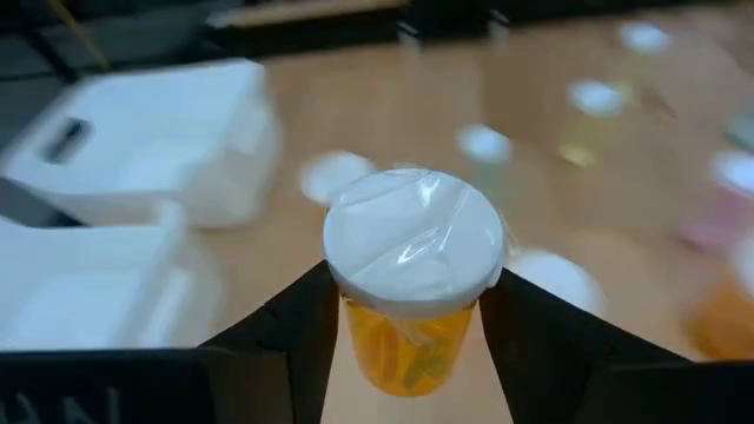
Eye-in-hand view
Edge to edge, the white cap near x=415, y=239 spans 4cm.
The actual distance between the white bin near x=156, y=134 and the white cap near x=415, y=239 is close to 42cm.
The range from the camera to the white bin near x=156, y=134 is 41cm.
